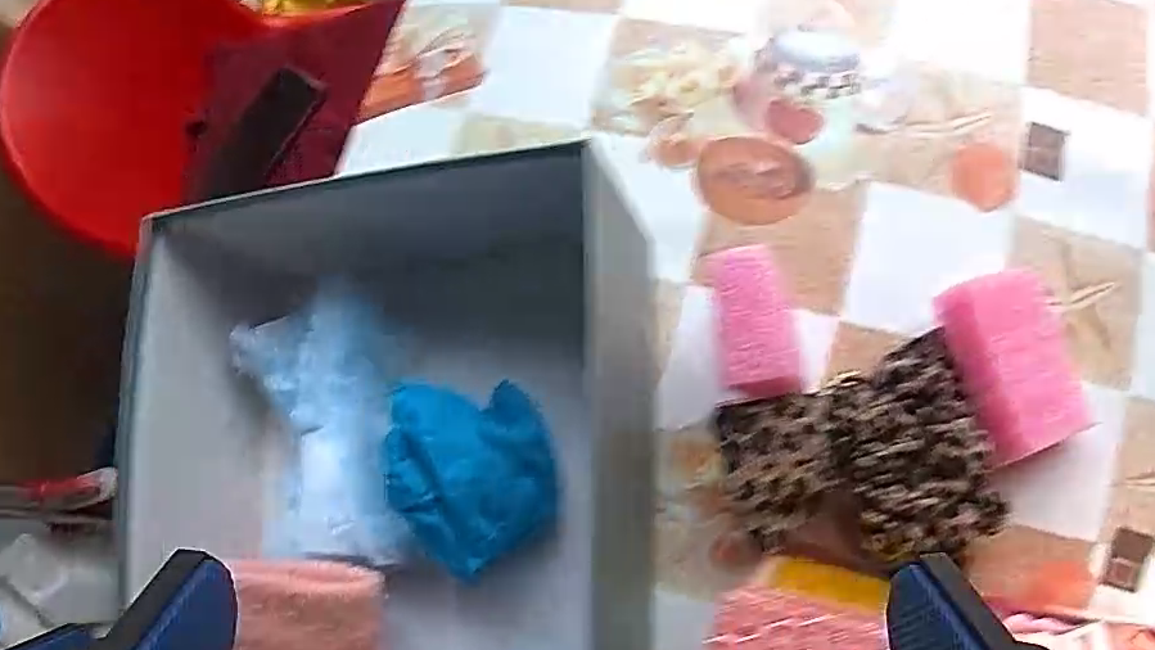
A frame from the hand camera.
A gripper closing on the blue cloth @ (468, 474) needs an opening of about 6.7 cm.
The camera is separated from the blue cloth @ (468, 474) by 28.1 cm.
